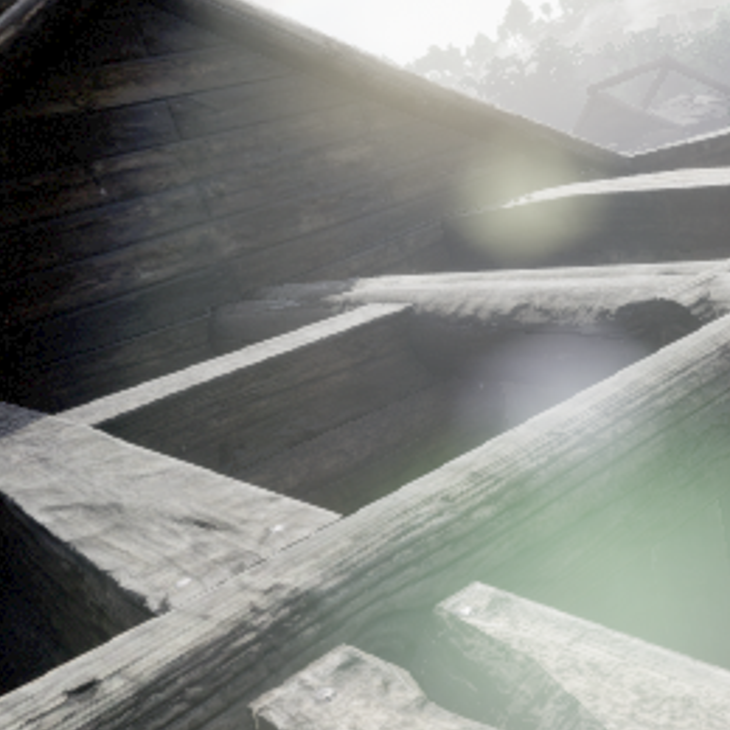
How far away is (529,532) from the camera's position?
1843mm

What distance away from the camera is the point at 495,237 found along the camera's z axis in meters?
6.88

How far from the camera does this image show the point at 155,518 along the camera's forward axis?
2.31 m

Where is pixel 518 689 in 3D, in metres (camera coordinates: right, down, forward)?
(0.22, 0.45, 1.30)

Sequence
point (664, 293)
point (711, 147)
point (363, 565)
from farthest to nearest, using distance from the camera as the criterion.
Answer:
point (711, 147) > point (664, 293) > point (363, 565)

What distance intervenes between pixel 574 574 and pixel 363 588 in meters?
0.50

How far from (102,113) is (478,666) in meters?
5.73

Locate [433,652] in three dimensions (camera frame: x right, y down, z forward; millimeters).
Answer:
(118, 449, 1472)

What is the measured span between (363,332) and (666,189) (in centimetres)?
238

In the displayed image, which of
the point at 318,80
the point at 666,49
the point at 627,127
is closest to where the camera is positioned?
the point at 318,80

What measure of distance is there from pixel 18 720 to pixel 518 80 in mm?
68107

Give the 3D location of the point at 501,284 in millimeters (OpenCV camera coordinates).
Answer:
(610, -362, 3937)

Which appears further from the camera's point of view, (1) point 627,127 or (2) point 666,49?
(2) point 666,49

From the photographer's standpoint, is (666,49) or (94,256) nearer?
(94,256)

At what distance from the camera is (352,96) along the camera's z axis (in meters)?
7.27

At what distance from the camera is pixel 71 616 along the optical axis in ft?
8.16

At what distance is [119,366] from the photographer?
6197 millimetres

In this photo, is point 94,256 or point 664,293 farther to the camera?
point 94,256

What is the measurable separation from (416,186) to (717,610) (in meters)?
4.14

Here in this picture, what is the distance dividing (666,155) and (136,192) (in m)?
4.79

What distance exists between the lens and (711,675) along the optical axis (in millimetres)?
1118

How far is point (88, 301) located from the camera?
20.6 feet

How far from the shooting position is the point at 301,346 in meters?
4.05
